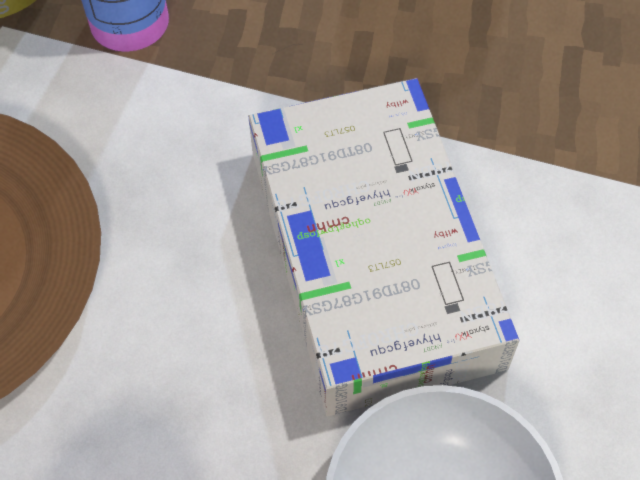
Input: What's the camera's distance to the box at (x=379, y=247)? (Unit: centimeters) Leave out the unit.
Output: 50.4
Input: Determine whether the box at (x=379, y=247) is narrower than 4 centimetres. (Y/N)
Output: N
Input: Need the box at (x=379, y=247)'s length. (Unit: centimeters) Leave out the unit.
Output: 16.0
